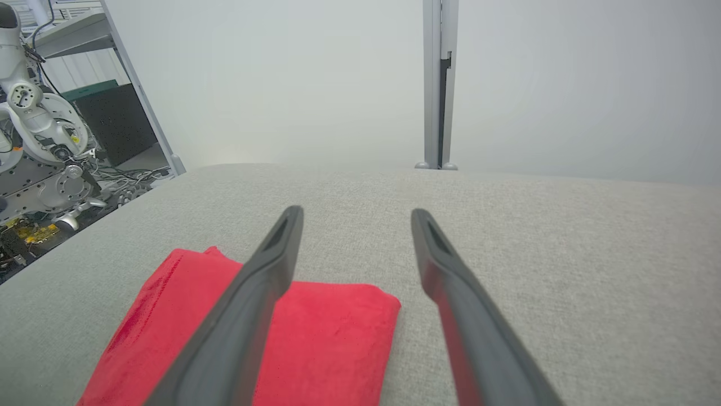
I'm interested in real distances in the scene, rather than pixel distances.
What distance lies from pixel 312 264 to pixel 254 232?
0.102 metres

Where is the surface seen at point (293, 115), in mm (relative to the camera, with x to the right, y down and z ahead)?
(-188, -241, 796)

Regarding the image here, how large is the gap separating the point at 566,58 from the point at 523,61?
75 mm

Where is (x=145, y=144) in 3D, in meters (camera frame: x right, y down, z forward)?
(-1.435, -0.364, 1.825)

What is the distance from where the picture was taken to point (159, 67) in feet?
2.894

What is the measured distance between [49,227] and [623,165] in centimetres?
164.4

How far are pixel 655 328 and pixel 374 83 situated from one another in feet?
2.096

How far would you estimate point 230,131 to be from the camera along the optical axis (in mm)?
924

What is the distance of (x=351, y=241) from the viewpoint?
29.1 centimetres

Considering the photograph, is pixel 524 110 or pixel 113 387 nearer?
pixel 113 387

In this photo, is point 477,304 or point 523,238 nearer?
point 477,304

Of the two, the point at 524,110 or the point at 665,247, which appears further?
the point at 524,110

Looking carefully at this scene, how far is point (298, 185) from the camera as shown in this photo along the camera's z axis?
428mm

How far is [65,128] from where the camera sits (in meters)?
0.824

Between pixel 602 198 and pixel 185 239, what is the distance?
499 mm

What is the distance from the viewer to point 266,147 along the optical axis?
900 mm

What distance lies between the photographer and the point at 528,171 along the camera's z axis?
2.120 ft

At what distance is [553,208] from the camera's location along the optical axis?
301mm

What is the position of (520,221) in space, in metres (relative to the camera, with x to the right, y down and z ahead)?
(0.169, 0.024, 0.286)

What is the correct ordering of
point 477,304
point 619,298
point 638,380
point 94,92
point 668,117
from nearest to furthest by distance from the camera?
point 477,304, point 638,380, point 619,298, point 668,117, point 94,92

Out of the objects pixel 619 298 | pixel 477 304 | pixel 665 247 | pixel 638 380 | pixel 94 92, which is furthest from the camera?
pixel 94 92

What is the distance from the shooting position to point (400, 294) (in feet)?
0.740

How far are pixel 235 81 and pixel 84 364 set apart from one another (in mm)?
776
